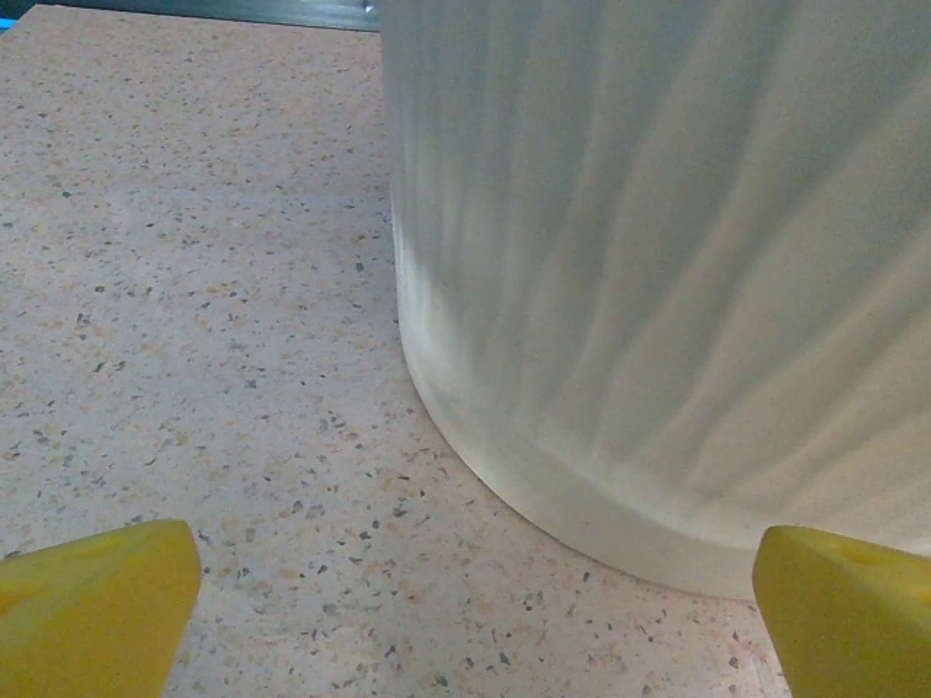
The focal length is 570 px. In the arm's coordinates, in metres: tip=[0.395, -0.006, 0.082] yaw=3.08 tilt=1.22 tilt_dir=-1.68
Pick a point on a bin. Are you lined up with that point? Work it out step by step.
Bin: pixel (655, 291)
Going straight down, the gripper lands at: (439, 663)
Offset right in the image ≈ 0.022 m
Offset up in the image ≈ 0.026 m
Image right, in the arm's axes = (cos(yaw), sin(yaw)) = (cos(3.08), sin(3.08)) = (-0.998, 0.062)
Image up, in the arm's axes = (-sin(yaw), cos(yaw)) = (-0.062, -0.998)
Move = offset right * image right + offset up * image up = 0.022 * (-0.998, 0.062) + 0.026 * (-0.062, -0.998) = (-0.024, -0.025) m
New position = tip + move = (0.395, -0.006) + (-0.024, -0.025) = (0.371, -0.031) m
Distance to move = sqrt((-0.024)^2 + (-0.025)^2) = 0.035 m
Lined up (within 0.02 m)? 0.035 >= 0.02, so no
